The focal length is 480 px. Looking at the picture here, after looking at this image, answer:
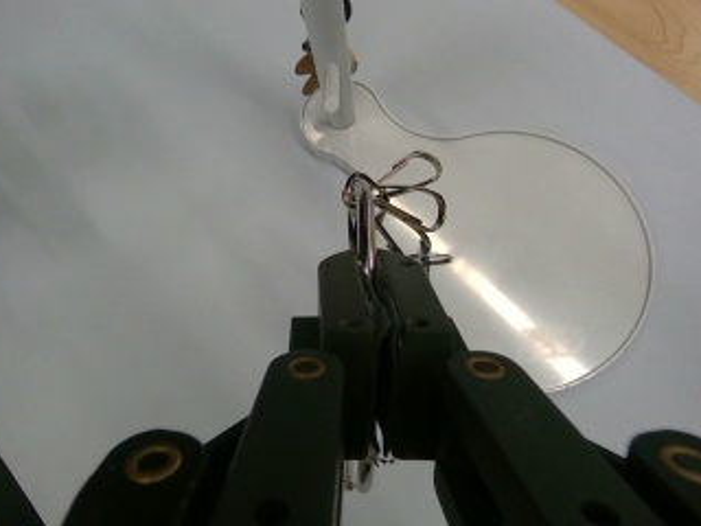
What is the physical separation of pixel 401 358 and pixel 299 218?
259 mm

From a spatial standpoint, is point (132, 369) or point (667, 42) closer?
point (132, 369)

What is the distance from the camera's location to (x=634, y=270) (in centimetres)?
29.5

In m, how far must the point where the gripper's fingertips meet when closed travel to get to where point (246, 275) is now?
0.226

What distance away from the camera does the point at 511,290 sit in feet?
0.977

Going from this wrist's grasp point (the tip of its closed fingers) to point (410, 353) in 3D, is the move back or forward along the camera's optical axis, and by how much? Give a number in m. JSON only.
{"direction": "back", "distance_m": 0.034}

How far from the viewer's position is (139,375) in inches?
12.51

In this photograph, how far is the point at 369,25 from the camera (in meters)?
0.356

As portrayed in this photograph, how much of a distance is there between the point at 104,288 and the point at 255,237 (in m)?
0.116

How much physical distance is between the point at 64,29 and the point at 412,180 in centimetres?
31.6

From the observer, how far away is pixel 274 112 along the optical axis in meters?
0.348

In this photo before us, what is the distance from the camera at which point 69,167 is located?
13.92 inches

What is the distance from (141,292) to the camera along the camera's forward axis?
0.329 metres

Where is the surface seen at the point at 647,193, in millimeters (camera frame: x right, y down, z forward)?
(190, -44, 315)

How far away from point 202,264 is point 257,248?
40 mm

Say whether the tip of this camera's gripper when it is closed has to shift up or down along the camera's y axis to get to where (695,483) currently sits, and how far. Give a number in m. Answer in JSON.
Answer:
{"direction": "down", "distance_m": 0.018}

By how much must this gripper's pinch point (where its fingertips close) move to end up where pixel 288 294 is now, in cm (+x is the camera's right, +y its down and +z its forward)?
(-4.5, 1.5, 20.8)

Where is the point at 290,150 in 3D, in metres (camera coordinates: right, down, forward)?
(-0.044, -0.081, 0.341)

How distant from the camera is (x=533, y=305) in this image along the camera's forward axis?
29.5cm

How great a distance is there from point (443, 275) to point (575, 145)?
0.119m

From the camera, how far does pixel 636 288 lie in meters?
0.293

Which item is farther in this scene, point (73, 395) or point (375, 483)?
point (73, 395)

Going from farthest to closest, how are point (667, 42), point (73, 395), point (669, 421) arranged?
point (667, 42), point (73, 395), point (669, 421)

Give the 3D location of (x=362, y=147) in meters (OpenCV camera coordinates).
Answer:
(0.008, -0.078, 0.324)

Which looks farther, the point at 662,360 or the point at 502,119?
the point at 502,119

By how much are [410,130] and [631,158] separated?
0.477 feet

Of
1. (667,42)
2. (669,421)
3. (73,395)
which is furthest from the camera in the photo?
(667,42)
